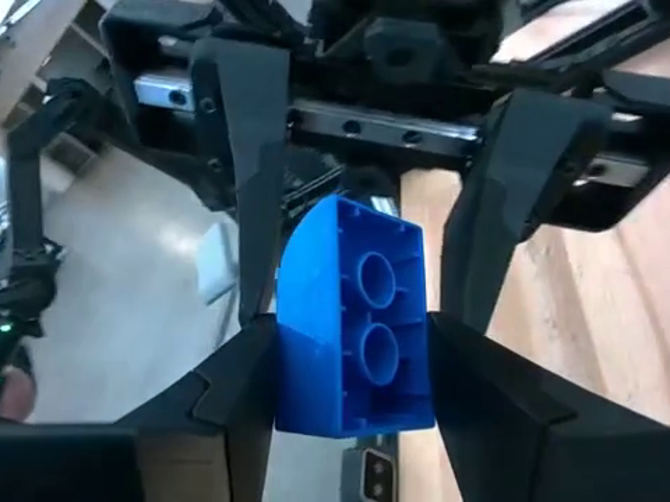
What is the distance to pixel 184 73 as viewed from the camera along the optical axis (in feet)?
0.485

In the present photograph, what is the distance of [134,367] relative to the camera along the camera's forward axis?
2.764m

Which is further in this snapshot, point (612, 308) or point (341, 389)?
point (612, 308)

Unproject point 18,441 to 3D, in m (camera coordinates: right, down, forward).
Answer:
(-0.024, 0.014, 0.032)

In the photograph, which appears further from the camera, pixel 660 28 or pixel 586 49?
pixel 586 49

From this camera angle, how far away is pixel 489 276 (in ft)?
0.387

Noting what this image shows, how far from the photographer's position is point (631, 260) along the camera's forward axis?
395mm

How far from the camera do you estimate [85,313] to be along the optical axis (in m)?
3.823

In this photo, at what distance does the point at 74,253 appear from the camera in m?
4.735

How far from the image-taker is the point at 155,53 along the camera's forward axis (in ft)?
0.466

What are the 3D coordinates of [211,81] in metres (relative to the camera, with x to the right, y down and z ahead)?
(-0.036, -0.049, 0.129)

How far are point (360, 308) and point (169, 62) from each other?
0.354ft

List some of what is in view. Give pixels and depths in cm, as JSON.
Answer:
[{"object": "brick", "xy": [355, 324], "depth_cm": 9.5}]

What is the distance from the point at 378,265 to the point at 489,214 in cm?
3.9

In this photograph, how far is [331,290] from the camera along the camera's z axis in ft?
0.298

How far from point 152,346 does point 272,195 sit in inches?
116.15

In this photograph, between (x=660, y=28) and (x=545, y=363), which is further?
(x=660, y=28)
